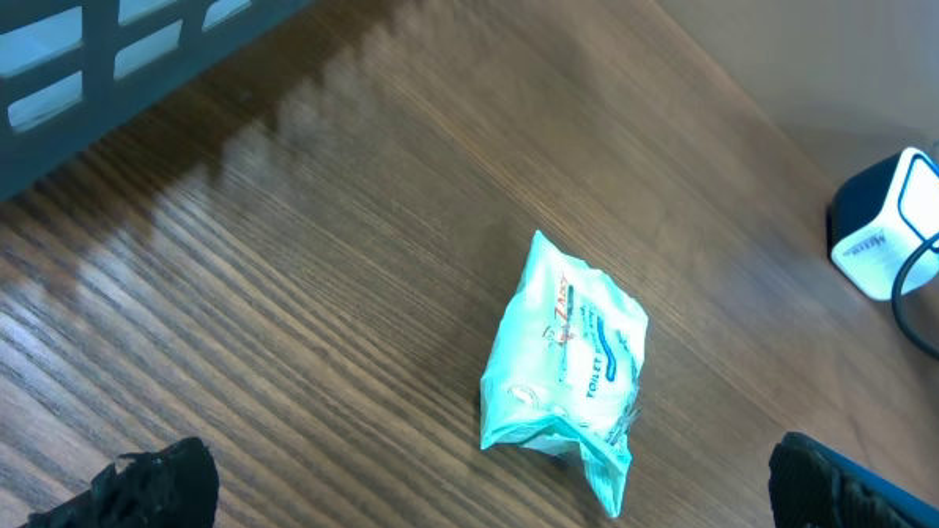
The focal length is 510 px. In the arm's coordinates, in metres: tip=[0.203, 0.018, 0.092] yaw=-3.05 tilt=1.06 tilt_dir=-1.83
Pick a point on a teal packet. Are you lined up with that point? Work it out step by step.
Teal packet: at (558, 383)
Spot straight below the gripper: (337, 510)
Gap right in the image ≈ 0.074 m
Gap up in the image ≈ 0.049 m
Image right, in the arm's axes = (cos(yaw), sin(yaw)) = (cos(-3.05), sin(-3.05)) = (-0.996, -0.091)
Image up, in the arm's axes = (-sin(yaw), cos(yaw)) = (0.091, -0.996)
Move = gap right × image right + gap up × image up = 0.074 × (-0.996, -0.091) + 0.049 × (0.091, -0.996) = (-0.069, -0.056) m
Target = tip + move = (0.203, 0.018) + (-0.069, -0.056) = (0.134, -0.038) m
Length of the move = √((-0.069)² + (-0.056)²) = 0.089 m
Lined up (within 0.02 m)? 0.089 ≥ 0.02, so no
